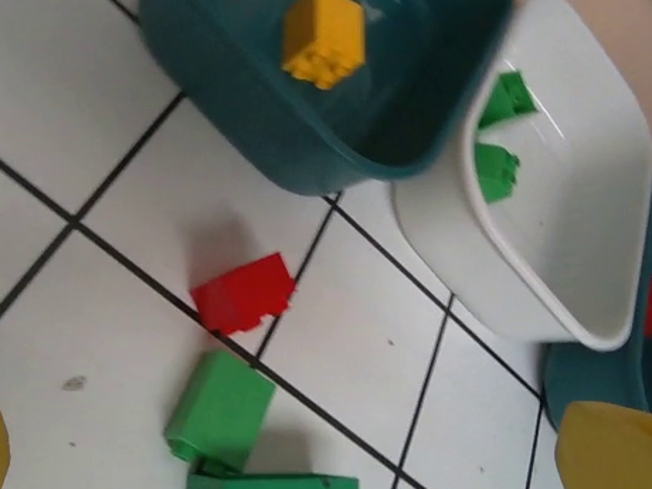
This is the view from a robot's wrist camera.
Prompt: the green lego at pixel (217, 418) how wide
Response: 34 mm

Prompt: Compare the depth of the green lego at pixel (217, 418) and the yellow lego at pixel (325, 23); which is closer to the camera?
Response: the green lego

Prompt: Calculate the distance from the green lego at pixel (217, 418) to the yellow lego at pixel (325, 23).
Response: 203 mm

